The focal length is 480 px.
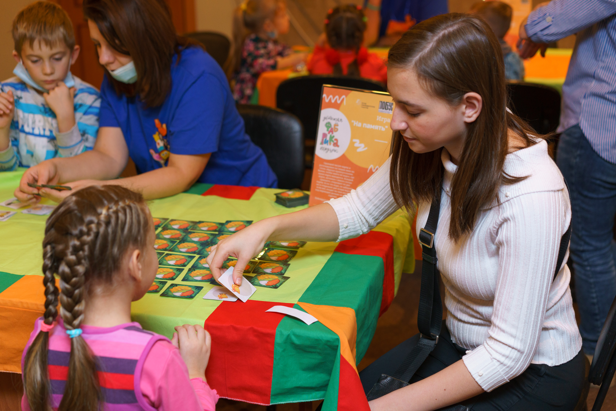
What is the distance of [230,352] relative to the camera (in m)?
0.92

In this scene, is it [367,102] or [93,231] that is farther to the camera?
[367,102]

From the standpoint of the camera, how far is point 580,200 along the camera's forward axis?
5.50 ft

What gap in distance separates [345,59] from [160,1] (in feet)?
6.13

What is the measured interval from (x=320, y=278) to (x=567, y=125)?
1167mm

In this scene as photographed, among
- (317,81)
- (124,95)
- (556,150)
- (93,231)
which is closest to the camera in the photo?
(93,231)

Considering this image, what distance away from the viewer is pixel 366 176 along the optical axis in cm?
137

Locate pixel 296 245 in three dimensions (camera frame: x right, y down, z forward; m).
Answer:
(-0.03, 0.10, 1.24)

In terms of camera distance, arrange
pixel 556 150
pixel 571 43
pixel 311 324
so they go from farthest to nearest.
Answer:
pixel 571 43
pixel 556 150
pixel 311 324

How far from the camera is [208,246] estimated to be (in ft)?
4.00

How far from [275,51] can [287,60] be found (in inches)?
5.5

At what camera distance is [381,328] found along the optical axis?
2248 mm

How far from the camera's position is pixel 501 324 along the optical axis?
89cm

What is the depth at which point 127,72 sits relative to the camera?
1530 millimetres

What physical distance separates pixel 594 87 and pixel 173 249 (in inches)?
55.8

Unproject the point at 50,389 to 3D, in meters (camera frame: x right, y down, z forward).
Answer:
(-0.44, 0.31, 0.82)

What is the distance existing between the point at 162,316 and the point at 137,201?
24 centimetres

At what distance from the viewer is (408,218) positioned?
140 cm

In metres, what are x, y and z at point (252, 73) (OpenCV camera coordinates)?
(-0.44, -1.04, 3.79)

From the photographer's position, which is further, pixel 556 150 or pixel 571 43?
pixel 571 43

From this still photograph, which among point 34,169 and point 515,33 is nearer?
point 34,169

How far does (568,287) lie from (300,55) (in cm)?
314

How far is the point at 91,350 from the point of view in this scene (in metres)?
0.78
